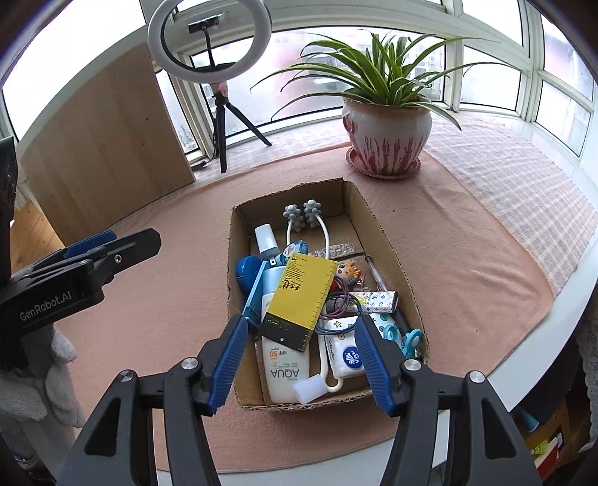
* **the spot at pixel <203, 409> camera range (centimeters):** 6
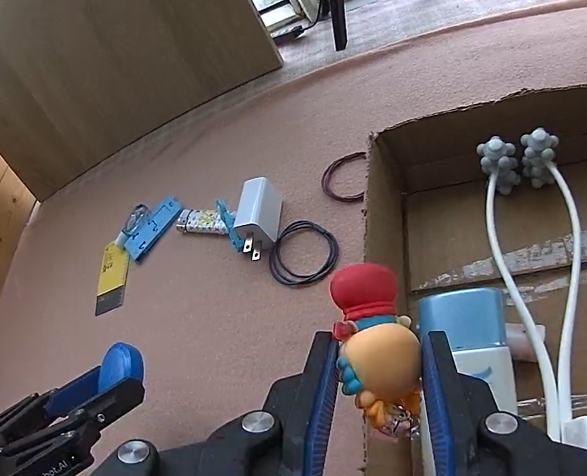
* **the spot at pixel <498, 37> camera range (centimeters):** 35
